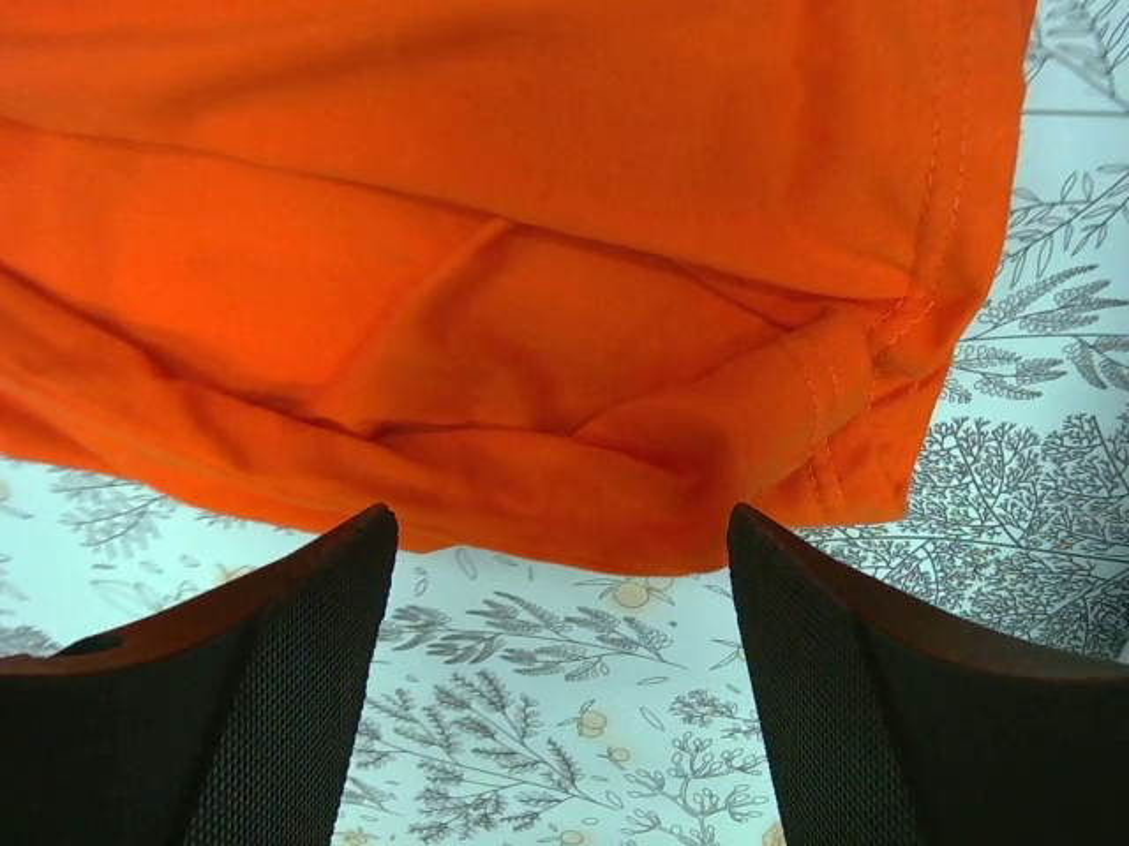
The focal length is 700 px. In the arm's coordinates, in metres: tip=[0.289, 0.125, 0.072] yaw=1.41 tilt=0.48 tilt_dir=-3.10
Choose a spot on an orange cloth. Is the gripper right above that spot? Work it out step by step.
Orange cloth: pixel (554, 277)
Where the gripper would land: (576, 442)
Gap right in the image: about -0.006 m
Gap up in the image: about 0.043 m
Image right, in the arm's axes = (cos(yaw), sin(yaw)) = (cos(1.41), sin(1.41)) = (0.160, 0.987)
Image up, in the arm's axes = (-sin(yaw), cos(yaw)) = (-0.987, 0.160)
Move = gap right * image right + gap up * image up = -0.006 * (0.160, 0.987) + 0.043 * (-0.987, 0.160) = (-0.043, 0.001) m
Target = tip + move = (0.289, 0.125) + (-0.043, 0.001) = (0.246, 0.126) m
Distance to move = sqrt((-0.043)^2 + 0.001^2) = 0.043 m
Lined up (within 0.02 m)? 0.043 >= 0.02, so no
